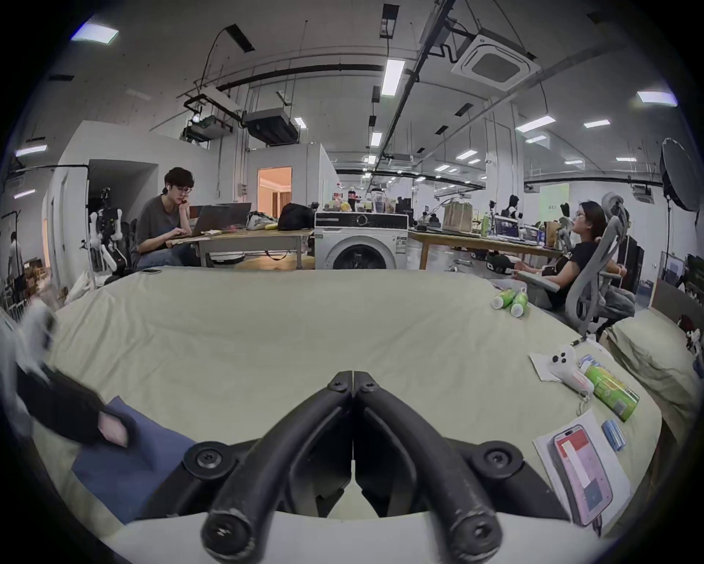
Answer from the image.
Guess how far the spot at pixel (x=326, y=241) is from the lens. Use cm.
Approx. 128.6 cm.
For my depth test, please say which of the spot at pixel (x=219, y=362) and the spot at pixel (x=188, y=407) is the farther object.
The spot at pixel (x=219, y=362).
Depth of the spot at pixel (x=466, y=341) from the viewer (cm)?
Approx. 39.2 cm.
What's the as-the-crow-flies distance from the spot at pixel (x=466, y=341) to the spot at pixel (x=377, y=433) (cm)?
Approx. 40.4 cm.
How far is the spot at pixel (x=236, y=438) beyond the spot at pixel (x=377, y=433) as seen from the camera (cm)?
Approx. 11.1 cm.
